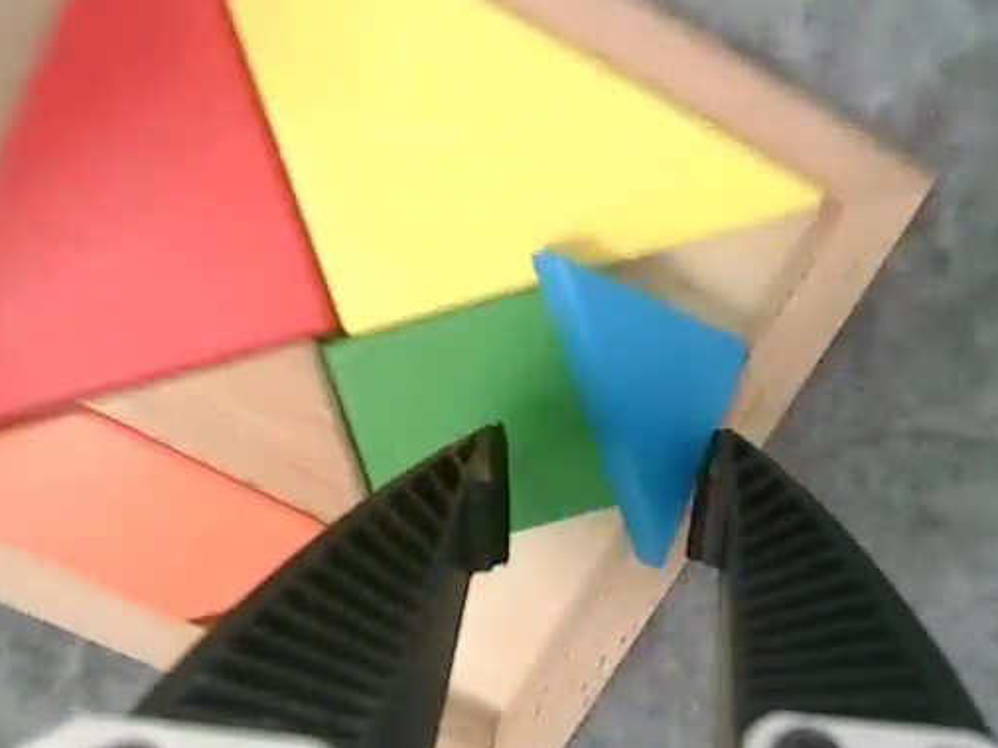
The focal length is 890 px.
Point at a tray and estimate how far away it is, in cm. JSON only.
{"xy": [860, 237], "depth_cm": 12.7}
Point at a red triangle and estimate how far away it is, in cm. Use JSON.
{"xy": [113, 220], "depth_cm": 12.4}
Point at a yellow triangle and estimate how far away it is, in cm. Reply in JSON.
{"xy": [448, 178], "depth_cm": 12.4}
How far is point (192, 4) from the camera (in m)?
0.119
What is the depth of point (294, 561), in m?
0.096
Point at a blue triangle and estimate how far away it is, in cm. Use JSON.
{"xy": [647, 377], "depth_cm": 12.5}
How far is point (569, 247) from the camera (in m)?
0.125
